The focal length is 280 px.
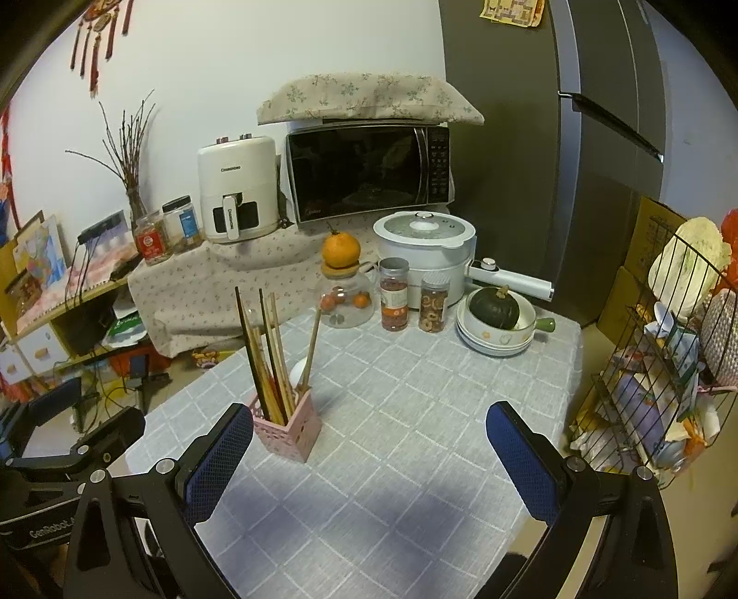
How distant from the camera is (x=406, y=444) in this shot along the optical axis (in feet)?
1.293

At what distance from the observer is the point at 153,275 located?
2.113 feet

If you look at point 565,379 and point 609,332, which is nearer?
point 565,379

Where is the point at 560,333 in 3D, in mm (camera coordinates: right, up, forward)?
(440, -22, 555)

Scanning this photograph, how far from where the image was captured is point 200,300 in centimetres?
73.2

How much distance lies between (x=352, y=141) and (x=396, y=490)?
730mm

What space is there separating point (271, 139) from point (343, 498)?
2.744 feet

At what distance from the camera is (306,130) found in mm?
549

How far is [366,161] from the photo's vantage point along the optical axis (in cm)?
64.1

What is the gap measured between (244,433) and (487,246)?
3.244ft

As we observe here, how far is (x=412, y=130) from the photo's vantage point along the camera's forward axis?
0.616m

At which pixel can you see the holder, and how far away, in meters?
(288, 428), 0.315 meters

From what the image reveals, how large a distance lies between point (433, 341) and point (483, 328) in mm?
112

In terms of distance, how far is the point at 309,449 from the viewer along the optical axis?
38.4 centimetres

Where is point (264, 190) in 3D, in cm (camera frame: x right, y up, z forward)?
(-29.1, 36.4, 67.7)

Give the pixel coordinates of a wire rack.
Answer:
[659,368]

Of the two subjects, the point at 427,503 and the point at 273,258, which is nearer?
the point at 427,503

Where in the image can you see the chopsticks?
(267,355)

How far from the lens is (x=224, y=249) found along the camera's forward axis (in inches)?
27.55
